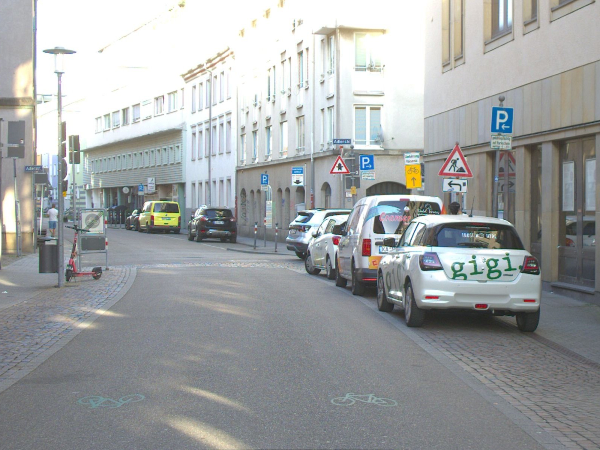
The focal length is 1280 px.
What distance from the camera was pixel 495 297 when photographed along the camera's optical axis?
1636 cm

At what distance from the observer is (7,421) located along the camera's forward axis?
30.9ft

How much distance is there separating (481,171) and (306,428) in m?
20.7

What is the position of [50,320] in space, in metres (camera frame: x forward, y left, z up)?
(17.76, 3.45, -1.32)

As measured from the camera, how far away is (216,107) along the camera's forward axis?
76.9 m

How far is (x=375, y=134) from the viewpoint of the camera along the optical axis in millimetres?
46382

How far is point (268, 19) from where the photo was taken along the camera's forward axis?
61855 mm

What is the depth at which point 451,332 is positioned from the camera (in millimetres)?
16330

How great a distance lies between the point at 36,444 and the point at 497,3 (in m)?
21.4

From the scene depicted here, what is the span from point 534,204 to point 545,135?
1.57 m

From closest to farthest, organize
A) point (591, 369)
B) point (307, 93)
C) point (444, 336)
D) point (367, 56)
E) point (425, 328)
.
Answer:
point (591, 369) → point (444, 336) → point (425, 328) → point (367, 56) → point (307, 93)

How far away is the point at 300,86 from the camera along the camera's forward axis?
54572mm

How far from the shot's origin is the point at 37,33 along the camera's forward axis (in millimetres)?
44122

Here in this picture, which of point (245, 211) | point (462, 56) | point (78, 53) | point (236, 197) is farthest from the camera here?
point (236, 197)

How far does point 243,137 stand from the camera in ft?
229

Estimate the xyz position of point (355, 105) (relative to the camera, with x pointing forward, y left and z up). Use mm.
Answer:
(46062, -2002, 4264)

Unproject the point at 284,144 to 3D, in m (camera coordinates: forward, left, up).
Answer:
(57.75, 0.68, 3.60)

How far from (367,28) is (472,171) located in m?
18.1

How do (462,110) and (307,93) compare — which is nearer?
(462,110)

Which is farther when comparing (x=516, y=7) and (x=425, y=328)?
(x=516, y=7)

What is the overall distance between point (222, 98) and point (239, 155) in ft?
19.1

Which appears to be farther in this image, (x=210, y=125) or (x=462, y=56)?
(x=210, y=125)

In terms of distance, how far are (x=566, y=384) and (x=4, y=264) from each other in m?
21.4
